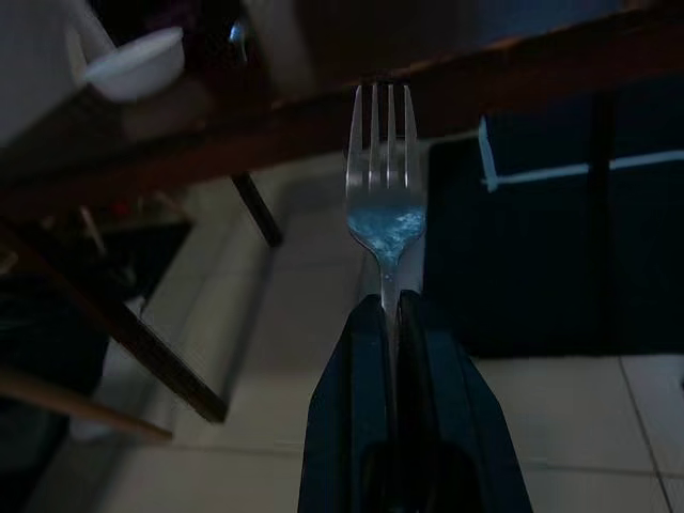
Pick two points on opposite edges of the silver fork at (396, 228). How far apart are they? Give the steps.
Physical size ≈ 2.1 cm
Endpoints: (350, 228), (423, 228)
Apparent size = 423 - 350 = 73 px
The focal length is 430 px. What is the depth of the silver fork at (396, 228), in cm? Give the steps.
Distance = focal length × physical size / apparent size = 430 × 2.1 / 73 = 12.4 cm
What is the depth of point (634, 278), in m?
0.922
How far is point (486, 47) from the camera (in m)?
0.356
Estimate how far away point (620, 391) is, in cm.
77.2
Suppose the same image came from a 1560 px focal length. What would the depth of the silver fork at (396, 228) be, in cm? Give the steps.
Distance = focal length × physical size / apparent size = 1560 × 2.1 / 73 = 44.9 cm
